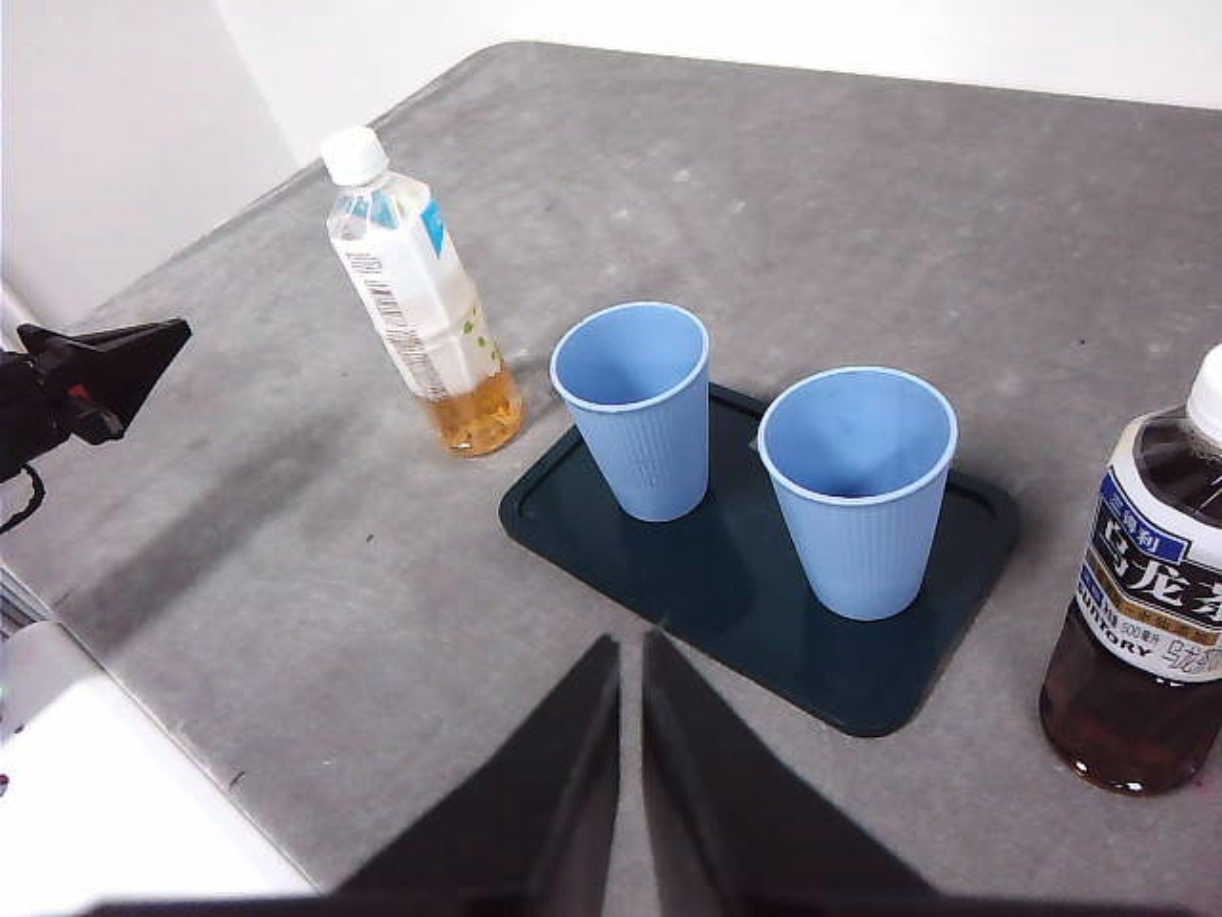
- Rotating the picture 90 degrees counterclockwise, which would sit farther left, the white cap @ (354, 157) or the dark tea bottle @ (1131, 698)?
- the white cap
- In a mirror-image copy of this photo, is the dark tea bottle @ (1131, 698) to the left or right of the white cap @ (354, 157)?
- left
- In a top-to-bottom list of what's in the photo, would the dark tea bottle @ (1131, 698) be placed after the white cap @ (354, 157)?
- yes
- Dragging both straight at the camera, does the white cap @ (354, 157) reach it before the dark tea bottle @ (1131, 698)?
- no
- Which side of the dark tea bottle @ (1131, 698) is the midpoint between the dark tea bottle @ (1131, 698) and the white cap @ (354, 157), right or left?
- left
